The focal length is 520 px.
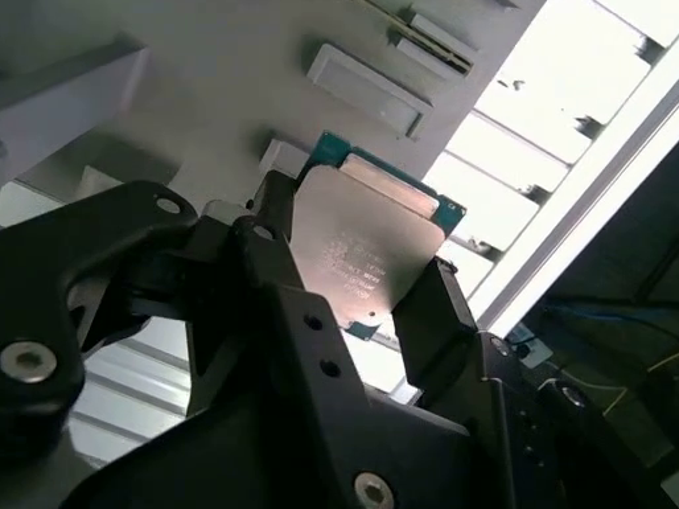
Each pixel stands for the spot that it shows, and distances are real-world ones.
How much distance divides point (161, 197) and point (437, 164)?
185mm

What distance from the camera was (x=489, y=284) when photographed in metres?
0.302

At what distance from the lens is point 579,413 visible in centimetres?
10.8

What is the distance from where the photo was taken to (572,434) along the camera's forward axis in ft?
0.337

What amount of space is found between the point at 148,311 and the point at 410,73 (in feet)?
0.590

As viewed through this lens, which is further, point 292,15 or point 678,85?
point 678,85

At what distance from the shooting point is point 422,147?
0.837 ft

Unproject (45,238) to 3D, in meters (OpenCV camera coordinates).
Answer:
(-0.045, -0.002, 0.079)

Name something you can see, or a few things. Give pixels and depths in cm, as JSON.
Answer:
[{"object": "cpu", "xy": [365, 245], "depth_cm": 14.3}]

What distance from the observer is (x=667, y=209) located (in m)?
1.150

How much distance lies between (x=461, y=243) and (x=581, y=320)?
3.713 feet

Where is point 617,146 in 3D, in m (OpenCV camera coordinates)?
(0.138, -0.054, 0.263)

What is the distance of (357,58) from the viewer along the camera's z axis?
9.18 inches

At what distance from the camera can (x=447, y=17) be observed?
0.228 metres

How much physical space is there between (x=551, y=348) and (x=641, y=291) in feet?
0.809

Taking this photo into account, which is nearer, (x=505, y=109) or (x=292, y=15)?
(x=292, y=15)

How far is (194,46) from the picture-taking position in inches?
9.17

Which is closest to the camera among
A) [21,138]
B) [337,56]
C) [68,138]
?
[21,138]
